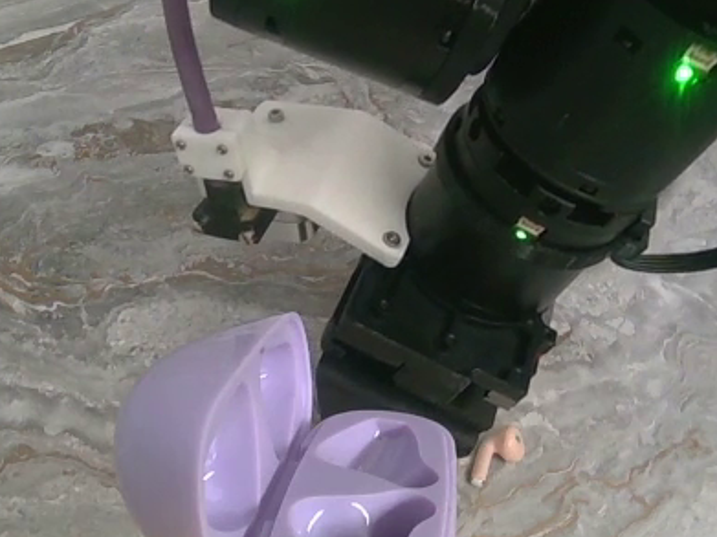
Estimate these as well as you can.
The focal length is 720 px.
Input: What is the Euclidean distance between point (x=149, y=22) and the pink earbud at pixel (x=496, y=451)?
a: 59.6 cm
b: 17.7 cm
c: 109.2 cm
d: 32.5 cm
Output: d
Input: Let me know the depth of the pink earbud at pixel (x=496, y=451).
a: 30.7 cm
b: 62.2 cm
Output: a
Input: What's the depth of point (x=701, y=132) in this frame?
a: 16.7 cm
b: 11.2 cm
c: 7.5 cm
Output: a
Input: Depth estimate for point (x=312, y=156), please.
a: 12.1 cm
b: 23.7 cm
Output: b
Input: How far away does point (x=149, y=22) sit from the point where this was shot?
a: 26.3 cm
b: 44.5 cm
c: 75.1 cm
Output: b
